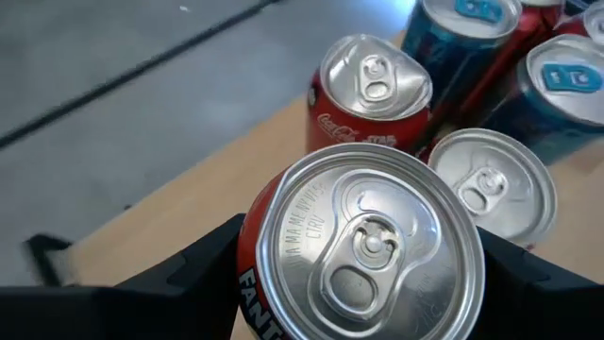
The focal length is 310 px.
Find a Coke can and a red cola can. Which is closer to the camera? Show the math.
Coke can: pixel (495, 175), depth ≈ 12.7 cm
Red cola can: pixel (583, 25), depth ≈ 16.9 cm
Comparison: 12.7 < 16.9
Closer: Coke can
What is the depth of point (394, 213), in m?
0.07
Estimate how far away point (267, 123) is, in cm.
28.0
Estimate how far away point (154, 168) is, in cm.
132.2
